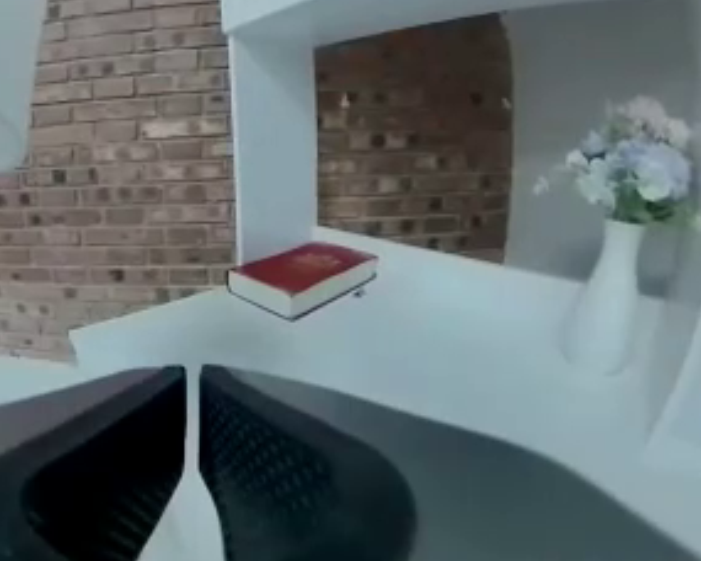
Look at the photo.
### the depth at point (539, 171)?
approximately 106.3cm

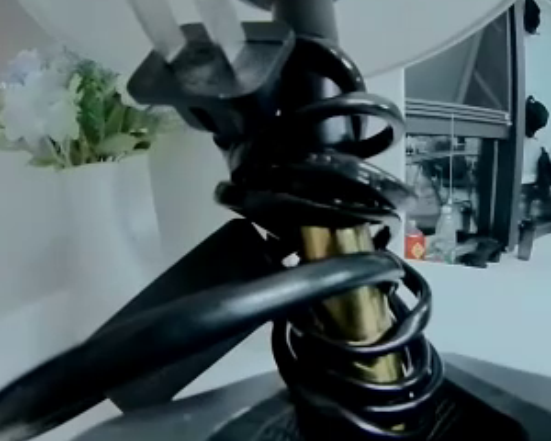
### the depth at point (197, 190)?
approximately 27.6cm

